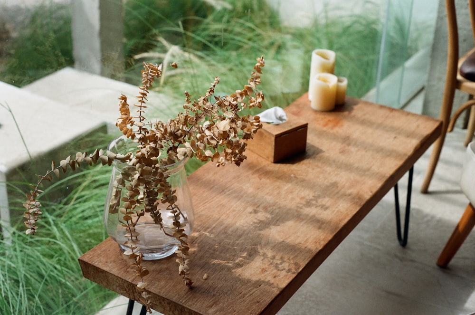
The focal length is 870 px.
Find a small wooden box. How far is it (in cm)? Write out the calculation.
Pixel: (280, 139)
Opposite edges: (248, 149), (307, 129)
Size in the image = √((307 - 248)² + (149 - 129)²) = 62 px
True size ≈ 17.5 cm
Depth = focal length × true size / size in the image = 870 × 17.5 / 62 = 245.6 cm
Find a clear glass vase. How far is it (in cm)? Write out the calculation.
Pixel: (147, 218)
Opposite edges: (118, 138), (167, 255)
Size in the image = √((167 - 118)² + (255 - 138)²) = 127 px
True size ≈ 29.5 cm
Depth = focal length × true size / size in the image = 870 × 29.5 / 127 = 202.1 cm
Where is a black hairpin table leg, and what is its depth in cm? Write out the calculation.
Pixel: (407, 211)
Opposite edges: (401, 245), (411, 167)
Size in the image = √((411 - 401)² + (245 - 167)²) = 79 px
True size ≈ 26.2 cm
Depth = focal length × true size / size in the image = 870 × 26.2 / 79 = 288.5 cm
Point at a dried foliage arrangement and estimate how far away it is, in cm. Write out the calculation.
Pixel: (160, 151)
Opposite edges: (27, 233), (262, 66)
Size in the image = √((262 - 27)² + (233 - 66)²) = 288 px
True size ≈ 63.9 cm
Depth = focal length × true size / size in the image = 870 × 63.9 / 288 = 193.0 cm
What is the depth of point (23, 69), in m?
2.289
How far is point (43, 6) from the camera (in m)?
2.310
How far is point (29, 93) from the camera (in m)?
2.318
